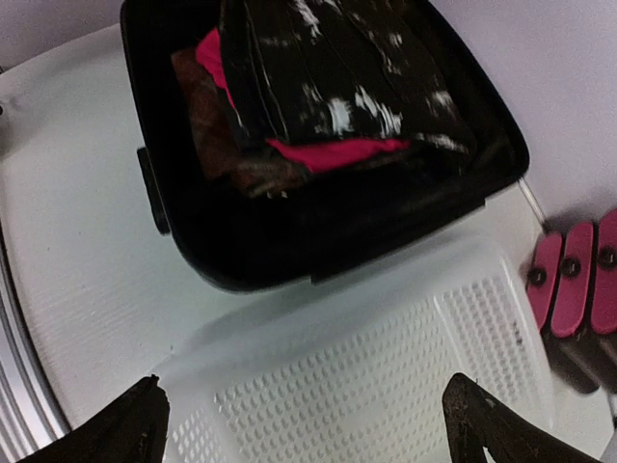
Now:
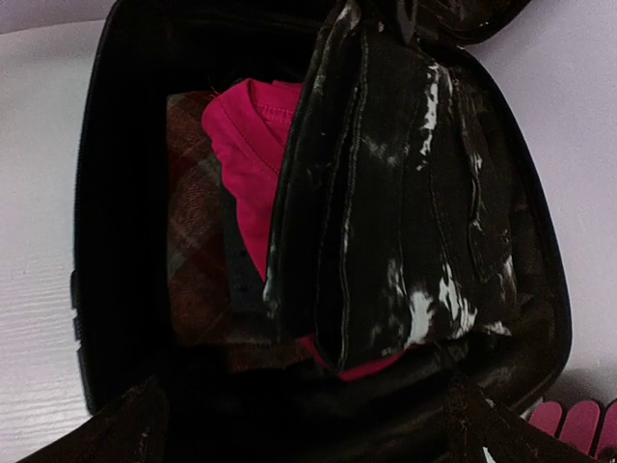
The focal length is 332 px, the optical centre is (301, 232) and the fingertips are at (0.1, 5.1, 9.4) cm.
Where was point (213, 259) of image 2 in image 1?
[221, 128]
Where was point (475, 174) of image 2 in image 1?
[384, 43]
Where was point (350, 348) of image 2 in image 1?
[288, 125]
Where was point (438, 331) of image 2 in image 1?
[362, 123]
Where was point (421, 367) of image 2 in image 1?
[395, 189]
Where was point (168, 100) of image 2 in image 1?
[171, 57]
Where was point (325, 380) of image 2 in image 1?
[318, 199]
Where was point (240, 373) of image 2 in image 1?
[257, 197]
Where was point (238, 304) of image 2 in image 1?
[240, 144]
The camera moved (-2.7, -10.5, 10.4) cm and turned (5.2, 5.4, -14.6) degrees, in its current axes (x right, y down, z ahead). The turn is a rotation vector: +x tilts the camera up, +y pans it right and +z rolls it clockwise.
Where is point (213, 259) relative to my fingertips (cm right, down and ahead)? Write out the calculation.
In image 1: (221, 128)
Lens distortion: too large to triangulate
Depth ≈ 18.9 cm
Right of the camera ≈ -5.2 cm
Down from the camera ≈ 1.6 cm
From the fingertips = (right, down, depth) − fingertips = (-5.2, 1.6, 18.9) − (0.1, 5.1, 9.4) = (-5.3, -3.5, 9.5) cm
Between the fingers? no
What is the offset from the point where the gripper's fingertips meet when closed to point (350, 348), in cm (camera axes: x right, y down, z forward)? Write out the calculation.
In image 1: (288, 125)
Lens distortion: small
With the camera's turn undone = (288, 125) rotated by (-5.2, -5.4, 14.6) degrees = (281, 153)
Disparity in y = 153 − 348 = -195 px
Pixels from centre = 153 − 232 = -79 px
Depth = (focal length × move down − pixels from centre × move ahead) ÷ disparity = (332 × (-10.5) − (-79) × 10.4) ÷ (-195) = (-3486 − (-821.6)) ÷ (-195) = -2664.4 ÷ (-195) = 13.7 cm
Right of the camera ≈ 2.1 cm
Down from the camera ≈ 5.0 cm
From the fingertips = (right, down, depth) − fingertips = (2.1, 5.0, 13.7) − (0.1, 5.1, 9.4) = (2.0, -0.1, 4.3) cm
Between the fingers? no
